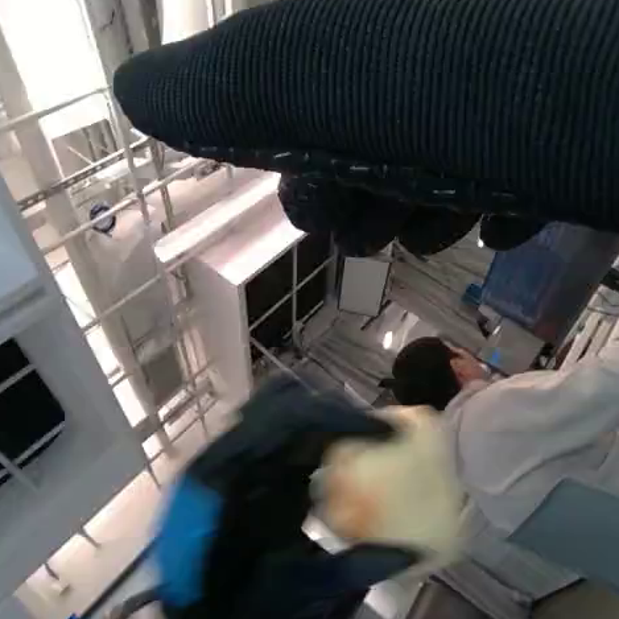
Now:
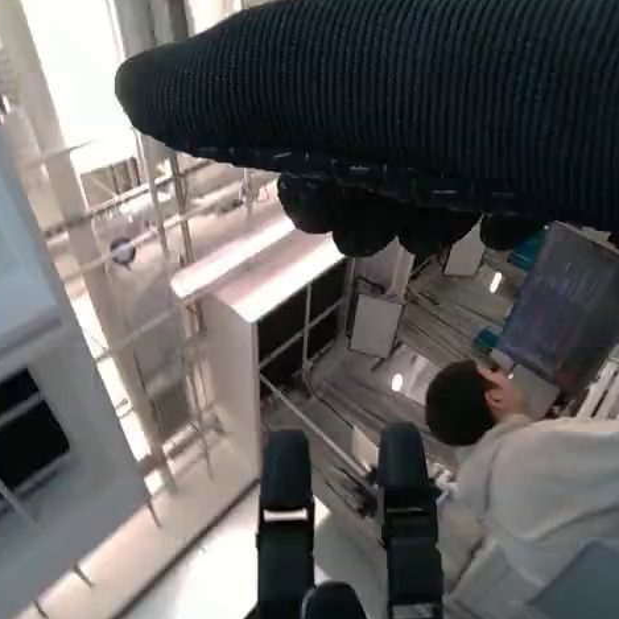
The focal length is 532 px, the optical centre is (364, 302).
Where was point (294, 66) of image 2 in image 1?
on the gripper
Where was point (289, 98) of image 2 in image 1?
on the gripper
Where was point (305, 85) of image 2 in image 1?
on the gripper
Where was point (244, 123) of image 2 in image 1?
on the gripper
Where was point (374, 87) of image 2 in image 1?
on the gripper
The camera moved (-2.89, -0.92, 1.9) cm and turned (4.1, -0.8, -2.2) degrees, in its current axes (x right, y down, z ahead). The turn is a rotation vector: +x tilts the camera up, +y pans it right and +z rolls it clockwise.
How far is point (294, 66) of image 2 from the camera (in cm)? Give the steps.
Same point in image 1: it moves with the camera, so can't triangulate
Estimated depth ~ 7.0 cm
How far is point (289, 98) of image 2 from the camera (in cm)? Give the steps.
Same point in image 1: it moves with the camera, so can't triangulate
Estimated depth ~ 7.2 cm
